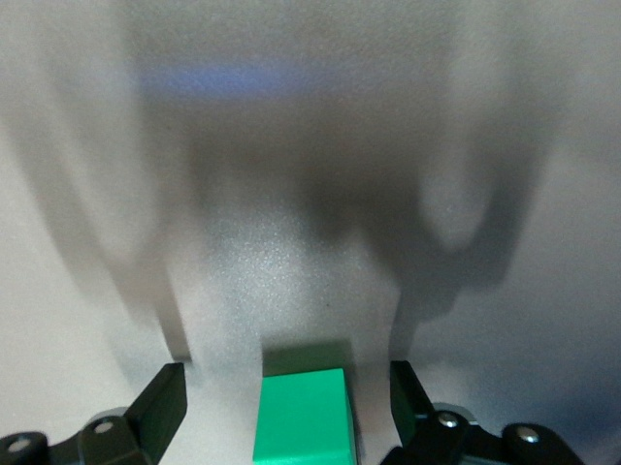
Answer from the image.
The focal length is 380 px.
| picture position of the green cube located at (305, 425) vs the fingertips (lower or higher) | lower |
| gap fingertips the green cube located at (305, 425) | 29 mm |
